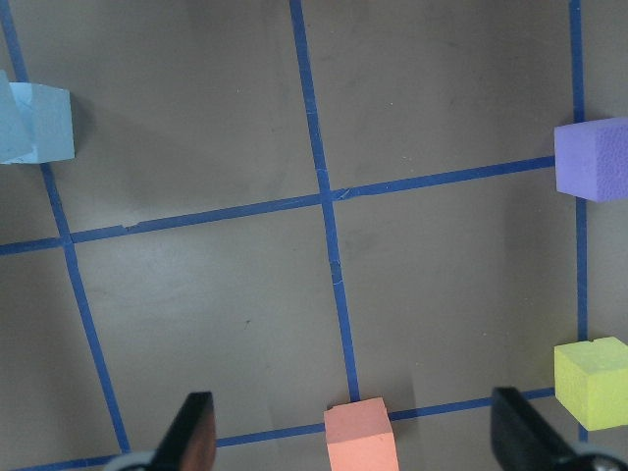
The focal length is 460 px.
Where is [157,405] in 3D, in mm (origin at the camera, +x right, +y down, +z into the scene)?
(-162, 174, 466)

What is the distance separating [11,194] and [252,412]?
0.31 m

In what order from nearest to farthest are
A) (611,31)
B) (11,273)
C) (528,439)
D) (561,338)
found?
(528,439), (611,31), (11,273), (561,338)

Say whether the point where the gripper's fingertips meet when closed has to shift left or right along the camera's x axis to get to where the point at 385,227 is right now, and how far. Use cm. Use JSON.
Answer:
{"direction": "right", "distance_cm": 5.3}

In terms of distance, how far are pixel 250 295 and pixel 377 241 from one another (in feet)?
0.43

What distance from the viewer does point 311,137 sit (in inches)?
16.11

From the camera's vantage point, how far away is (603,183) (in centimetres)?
36.3

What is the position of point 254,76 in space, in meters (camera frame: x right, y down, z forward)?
(-0.053, -0.139, 0.396)

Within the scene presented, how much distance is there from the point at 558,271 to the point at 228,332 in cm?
32.9

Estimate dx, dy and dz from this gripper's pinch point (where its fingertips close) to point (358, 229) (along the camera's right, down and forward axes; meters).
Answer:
(0.028, -0.064, 0.269)

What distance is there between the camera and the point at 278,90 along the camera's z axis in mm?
399

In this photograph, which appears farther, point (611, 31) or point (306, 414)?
point (306, 414)

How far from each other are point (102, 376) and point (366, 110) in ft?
1.20

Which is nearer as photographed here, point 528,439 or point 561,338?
point 528,439

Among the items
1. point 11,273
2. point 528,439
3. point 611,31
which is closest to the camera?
point 528,439

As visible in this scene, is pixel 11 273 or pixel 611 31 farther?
pixel 11 273

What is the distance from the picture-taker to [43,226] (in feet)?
1.38

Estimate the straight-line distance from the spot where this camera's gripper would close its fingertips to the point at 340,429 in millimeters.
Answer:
298

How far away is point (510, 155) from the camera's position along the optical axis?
41.7cm

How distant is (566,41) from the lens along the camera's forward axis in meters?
0.40

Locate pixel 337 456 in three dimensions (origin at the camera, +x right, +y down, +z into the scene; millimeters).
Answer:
(19, 201, 414)

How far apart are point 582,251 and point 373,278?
0.668 feet

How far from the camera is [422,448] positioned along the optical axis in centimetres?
48.5

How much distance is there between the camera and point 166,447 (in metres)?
0.11

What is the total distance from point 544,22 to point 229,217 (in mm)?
326

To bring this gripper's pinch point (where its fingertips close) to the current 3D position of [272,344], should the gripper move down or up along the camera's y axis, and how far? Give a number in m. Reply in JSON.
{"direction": "down", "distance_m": 0.051}

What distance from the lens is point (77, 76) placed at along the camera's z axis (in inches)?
15.48
